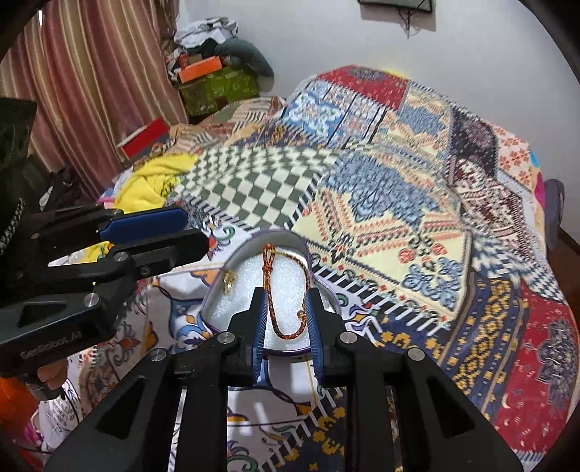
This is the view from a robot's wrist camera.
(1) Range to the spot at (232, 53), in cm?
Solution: approx. 106.6 cm
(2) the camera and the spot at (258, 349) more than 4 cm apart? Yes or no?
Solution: yes
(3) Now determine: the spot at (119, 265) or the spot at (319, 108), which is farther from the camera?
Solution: the spot at (319, 108)
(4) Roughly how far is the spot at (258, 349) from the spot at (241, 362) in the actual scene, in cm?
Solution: approx. 1.0 cm
